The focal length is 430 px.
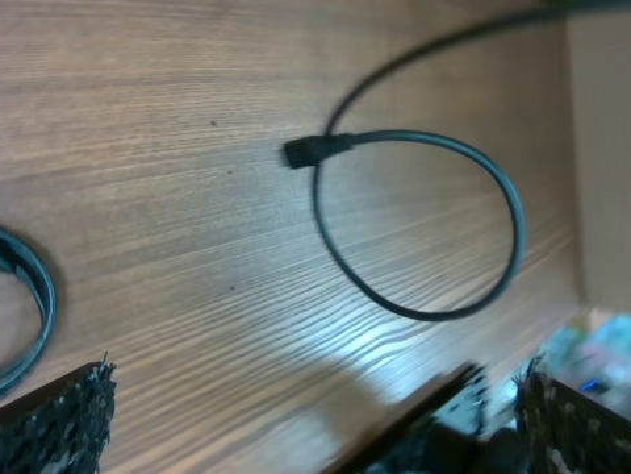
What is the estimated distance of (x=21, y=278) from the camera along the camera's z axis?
0.904 ft

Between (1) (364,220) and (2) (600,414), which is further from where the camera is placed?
(1) (364,220)

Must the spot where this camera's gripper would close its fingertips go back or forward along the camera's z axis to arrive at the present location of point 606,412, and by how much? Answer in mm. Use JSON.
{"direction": "back", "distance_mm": 24}

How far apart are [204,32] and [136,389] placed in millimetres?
288

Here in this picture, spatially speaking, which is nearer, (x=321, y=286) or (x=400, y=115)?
(x=321, y=286)

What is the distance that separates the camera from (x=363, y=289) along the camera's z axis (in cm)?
46.6

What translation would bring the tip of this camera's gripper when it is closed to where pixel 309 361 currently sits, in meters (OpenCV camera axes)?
(-0.006, 0.090, 0.331)

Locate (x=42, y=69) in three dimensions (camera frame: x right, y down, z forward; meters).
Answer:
(-0.181, -0.111, 0.283)

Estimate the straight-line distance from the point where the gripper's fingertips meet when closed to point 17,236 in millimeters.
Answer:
270

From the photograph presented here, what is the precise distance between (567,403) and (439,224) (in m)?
0.479

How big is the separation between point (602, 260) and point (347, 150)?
61.9cm

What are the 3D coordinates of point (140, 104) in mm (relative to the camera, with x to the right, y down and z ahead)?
(-132, -99, 321)

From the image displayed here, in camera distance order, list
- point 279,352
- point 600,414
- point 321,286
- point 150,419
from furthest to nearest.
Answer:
1. point 321,286
2. point 279,352
3. point 150,419
4. point 600,414

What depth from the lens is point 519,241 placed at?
0.654 meters

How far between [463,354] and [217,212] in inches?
16.02

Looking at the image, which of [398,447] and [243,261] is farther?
[398,447]

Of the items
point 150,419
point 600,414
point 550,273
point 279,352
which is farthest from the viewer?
point 550,273

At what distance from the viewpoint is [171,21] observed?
1.090 feet

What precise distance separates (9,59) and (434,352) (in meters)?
0.514

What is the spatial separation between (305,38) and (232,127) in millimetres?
121

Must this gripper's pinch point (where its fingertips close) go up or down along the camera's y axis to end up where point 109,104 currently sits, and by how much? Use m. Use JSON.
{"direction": "up", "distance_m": 0.129}

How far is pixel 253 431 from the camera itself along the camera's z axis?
390 millimetres

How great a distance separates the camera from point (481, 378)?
58.2 centimetres

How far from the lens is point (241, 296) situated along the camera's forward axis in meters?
0.378

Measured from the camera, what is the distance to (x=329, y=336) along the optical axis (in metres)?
0.439

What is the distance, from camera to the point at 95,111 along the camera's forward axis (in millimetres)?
303

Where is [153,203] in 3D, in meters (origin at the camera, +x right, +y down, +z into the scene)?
(-0.125, -0.026, 0.330)
